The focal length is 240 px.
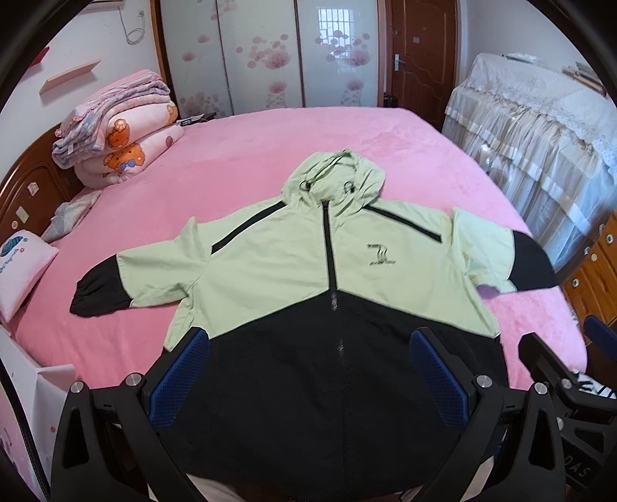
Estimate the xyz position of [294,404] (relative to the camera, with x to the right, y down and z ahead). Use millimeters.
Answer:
(-16, 183, 265)

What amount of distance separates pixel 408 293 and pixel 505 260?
11.07 inches

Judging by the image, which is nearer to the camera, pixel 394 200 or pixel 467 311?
pixel 467 311

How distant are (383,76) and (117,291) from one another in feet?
7.71

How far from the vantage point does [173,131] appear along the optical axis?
44.99 inches

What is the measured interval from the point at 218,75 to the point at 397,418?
257.2 cm

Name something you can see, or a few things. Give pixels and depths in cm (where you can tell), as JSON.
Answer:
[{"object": "pink bed", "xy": [270, 155], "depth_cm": 80.8}, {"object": "jacket", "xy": [332, 294], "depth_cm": 38.1}, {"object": "brown door", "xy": [420, 54]}]

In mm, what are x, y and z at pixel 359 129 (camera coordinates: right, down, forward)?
(242, -612, 963)

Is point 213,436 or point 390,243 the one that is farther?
point 390,243

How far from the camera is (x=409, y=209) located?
514mm

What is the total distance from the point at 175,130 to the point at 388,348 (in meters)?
1.58

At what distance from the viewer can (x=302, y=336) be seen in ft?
1.08

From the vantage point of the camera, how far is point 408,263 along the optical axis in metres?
0.41

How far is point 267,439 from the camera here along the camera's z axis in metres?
0.23

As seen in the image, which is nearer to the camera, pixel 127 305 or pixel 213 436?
pixel 213 436

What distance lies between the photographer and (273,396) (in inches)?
10.78

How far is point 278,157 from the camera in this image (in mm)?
781

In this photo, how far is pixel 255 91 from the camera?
1.76m
